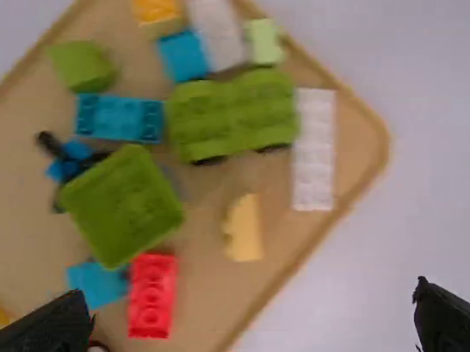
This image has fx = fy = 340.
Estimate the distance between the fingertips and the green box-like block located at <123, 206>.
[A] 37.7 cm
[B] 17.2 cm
B
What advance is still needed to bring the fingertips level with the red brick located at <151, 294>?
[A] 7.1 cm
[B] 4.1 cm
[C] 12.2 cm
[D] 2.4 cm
C
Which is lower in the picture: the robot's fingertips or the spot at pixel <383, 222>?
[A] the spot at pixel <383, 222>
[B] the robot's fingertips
B
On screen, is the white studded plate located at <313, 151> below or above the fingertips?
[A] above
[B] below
A
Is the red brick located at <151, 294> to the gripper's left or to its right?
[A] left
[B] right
A
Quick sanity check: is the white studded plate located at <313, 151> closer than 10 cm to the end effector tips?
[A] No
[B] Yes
A
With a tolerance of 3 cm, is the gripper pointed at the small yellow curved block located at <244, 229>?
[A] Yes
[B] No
B
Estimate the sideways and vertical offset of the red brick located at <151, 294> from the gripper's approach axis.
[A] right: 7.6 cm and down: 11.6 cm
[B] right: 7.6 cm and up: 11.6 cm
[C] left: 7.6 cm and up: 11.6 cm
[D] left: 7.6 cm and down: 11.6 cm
D
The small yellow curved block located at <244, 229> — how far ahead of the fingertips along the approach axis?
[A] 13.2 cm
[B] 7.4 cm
A
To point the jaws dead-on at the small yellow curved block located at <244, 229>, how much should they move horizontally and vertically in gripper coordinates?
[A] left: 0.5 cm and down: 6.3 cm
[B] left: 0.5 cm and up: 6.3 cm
A
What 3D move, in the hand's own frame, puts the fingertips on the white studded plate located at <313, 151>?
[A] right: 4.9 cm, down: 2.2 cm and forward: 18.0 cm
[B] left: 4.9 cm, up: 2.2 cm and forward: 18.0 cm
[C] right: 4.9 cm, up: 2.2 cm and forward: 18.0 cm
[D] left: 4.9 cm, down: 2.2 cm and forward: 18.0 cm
A
